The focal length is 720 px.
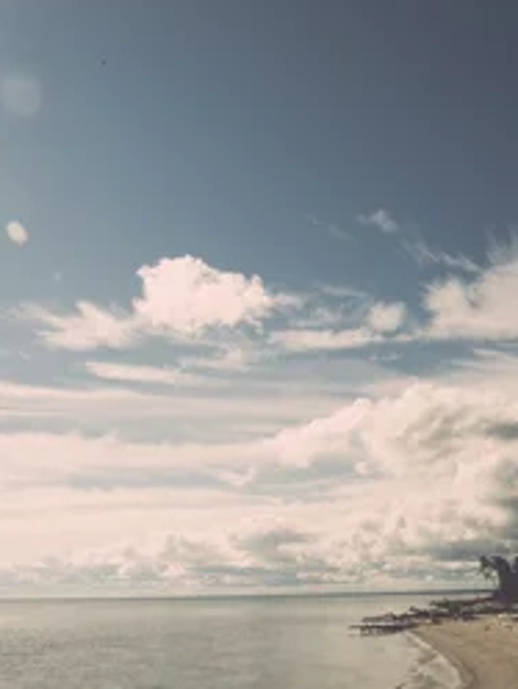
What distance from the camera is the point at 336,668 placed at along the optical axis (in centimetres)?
4825

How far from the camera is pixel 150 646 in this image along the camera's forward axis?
241ft

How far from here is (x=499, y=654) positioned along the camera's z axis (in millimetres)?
46930

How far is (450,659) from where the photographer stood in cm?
4904

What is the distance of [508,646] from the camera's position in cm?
5208

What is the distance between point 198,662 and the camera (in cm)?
5369

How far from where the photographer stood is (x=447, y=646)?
60.3m

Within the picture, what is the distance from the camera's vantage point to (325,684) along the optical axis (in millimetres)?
38589

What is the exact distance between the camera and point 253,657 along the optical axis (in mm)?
58161
